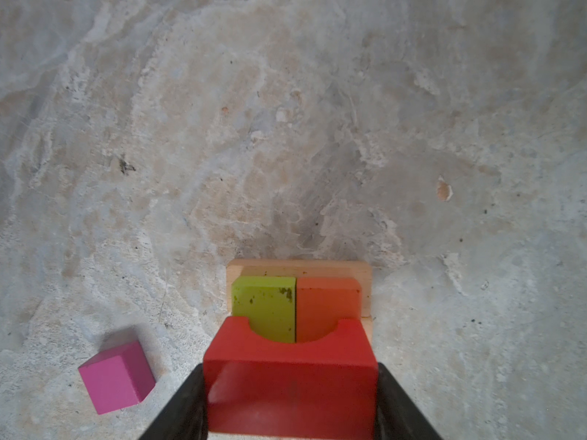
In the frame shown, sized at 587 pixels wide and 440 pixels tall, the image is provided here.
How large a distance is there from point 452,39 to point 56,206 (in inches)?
9.12

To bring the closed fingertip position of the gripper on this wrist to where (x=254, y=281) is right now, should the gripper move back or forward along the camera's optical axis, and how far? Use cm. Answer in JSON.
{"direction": "forward", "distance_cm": 2.5}

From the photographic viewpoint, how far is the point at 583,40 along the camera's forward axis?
12.5 cm

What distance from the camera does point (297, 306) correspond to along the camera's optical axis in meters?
0.11

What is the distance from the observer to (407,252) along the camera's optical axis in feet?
0.45

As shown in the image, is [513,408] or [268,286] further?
[513,408]

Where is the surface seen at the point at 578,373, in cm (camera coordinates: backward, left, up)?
(-13.5, -16.0, -8.0)

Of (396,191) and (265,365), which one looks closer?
(265,365)

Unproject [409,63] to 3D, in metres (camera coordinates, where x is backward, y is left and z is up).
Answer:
(-0.130, -0.058, 0.072)

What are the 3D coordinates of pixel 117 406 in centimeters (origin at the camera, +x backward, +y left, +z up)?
(-13.6, 10.3, -10.2)

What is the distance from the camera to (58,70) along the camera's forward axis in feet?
0.46

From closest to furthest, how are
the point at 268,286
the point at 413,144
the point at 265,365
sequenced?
the point at 265,365 < the point at 268,286 < the point at 413,144

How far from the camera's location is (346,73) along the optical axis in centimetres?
13.2

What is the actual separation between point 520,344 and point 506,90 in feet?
0.42

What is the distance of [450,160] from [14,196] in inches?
9.80

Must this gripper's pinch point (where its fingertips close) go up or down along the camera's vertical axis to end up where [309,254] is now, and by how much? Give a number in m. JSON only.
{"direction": "up", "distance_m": 0.038}

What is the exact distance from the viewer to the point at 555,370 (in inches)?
5.33

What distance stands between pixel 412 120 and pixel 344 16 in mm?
59

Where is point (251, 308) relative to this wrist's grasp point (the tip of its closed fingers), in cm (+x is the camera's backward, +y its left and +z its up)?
(-2.2, 1.7, 1.8)

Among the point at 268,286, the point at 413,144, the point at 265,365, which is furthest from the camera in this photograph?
the point at 413,144

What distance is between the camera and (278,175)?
0.14 metres

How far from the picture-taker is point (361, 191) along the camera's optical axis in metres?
0.14

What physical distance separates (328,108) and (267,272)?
86 millimetres

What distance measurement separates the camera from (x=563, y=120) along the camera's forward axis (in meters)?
0.13

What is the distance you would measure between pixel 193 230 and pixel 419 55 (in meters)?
0.15

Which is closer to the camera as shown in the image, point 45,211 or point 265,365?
point 265,365

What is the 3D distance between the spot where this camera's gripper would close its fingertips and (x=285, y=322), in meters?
0.02
